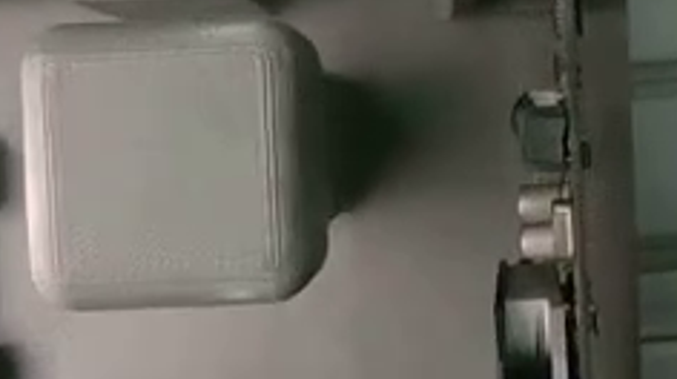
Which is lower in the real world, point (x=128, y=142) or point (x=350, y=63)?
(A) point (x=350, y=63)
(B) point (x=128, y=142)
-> A
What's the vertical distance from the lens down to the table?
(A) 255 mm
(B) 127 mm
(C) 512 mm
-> A
